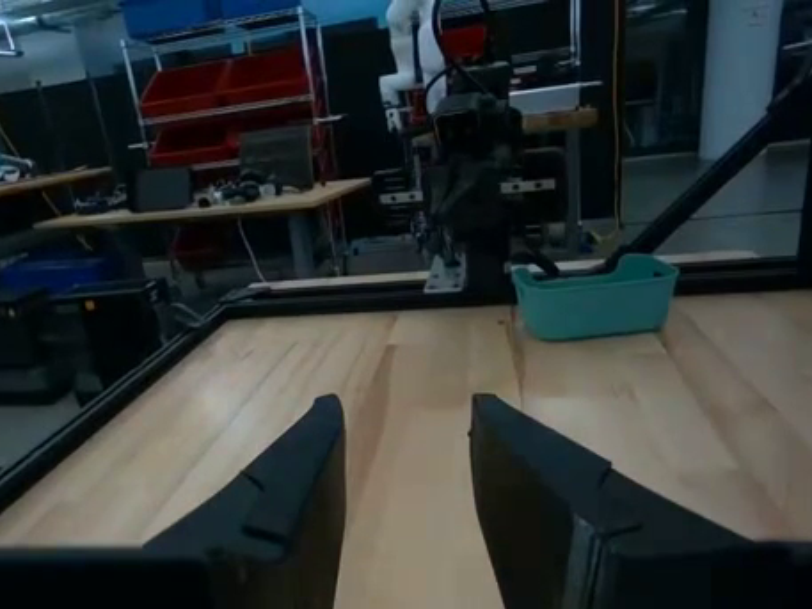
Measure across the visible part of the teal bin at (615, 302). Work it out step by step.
Physical span ~ 15.2 cm
Edge pixels: (519, 306), (674, 289)
Span in pixels = sqrt((674 - 519)**2 + (306 - 289)**2) = 156 px
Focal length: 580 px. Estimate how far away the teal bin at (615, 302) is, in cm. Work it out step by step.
Depth = focal length * physical span / span in pixels = 580 * 15.2 / 156 = 56.5 cm
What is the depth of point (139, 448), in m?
0.50
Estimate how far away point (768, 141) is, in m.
0.61
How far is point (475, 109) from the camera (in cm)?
54.0
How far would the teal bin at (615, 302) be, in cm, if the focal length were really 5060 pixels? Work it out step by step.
Depth = focal length * physical span / span in pixels = 5060 * 15.2 / 156 = 493.0 cm
